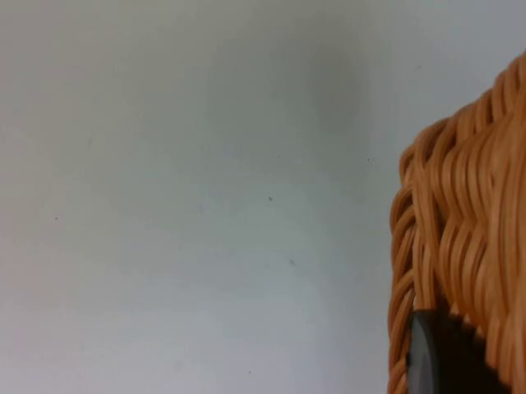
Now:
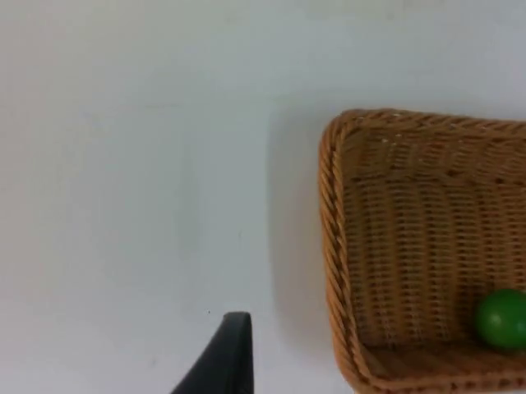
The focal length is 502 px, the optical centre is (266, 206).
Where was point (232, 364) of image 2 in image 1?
on the gripper
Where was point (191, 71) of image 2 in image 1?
out of view
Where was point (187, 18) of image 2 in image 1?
out of view
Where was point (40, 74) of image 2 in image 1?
out of view
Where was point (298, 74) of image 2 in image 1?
out of view
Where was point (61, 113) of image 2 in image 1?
out of view
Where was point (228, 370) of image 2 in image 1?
on the gripper
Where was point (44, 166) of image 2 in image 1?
out of view
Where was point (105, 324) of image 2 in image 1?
out of view
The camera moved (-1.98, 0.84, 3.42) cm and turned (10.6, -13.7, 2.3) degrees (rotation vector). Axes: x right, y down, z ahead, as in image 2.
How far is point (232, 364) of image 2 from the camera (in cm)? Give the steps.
Match in image 1: it moves with the camera, so can't triangulate
Depth ≈ 12.7 cm
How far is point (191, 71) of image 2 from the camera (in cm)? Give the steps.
Match in image 1: out of view, so can't triangulate
Depth ≈ 39.2 cm
